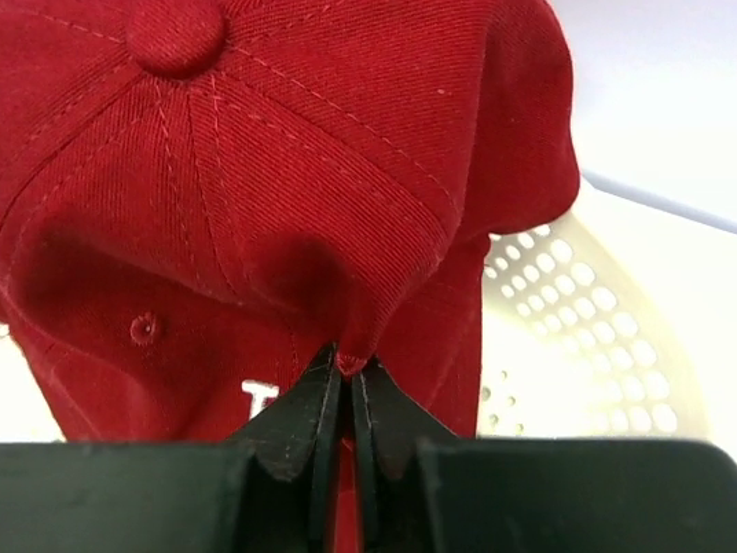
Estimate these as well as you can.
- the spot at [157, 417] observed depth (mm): 137
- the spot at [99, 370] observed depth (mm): 136
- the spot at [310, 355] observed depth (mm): 126
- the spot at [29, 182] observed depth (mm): 90
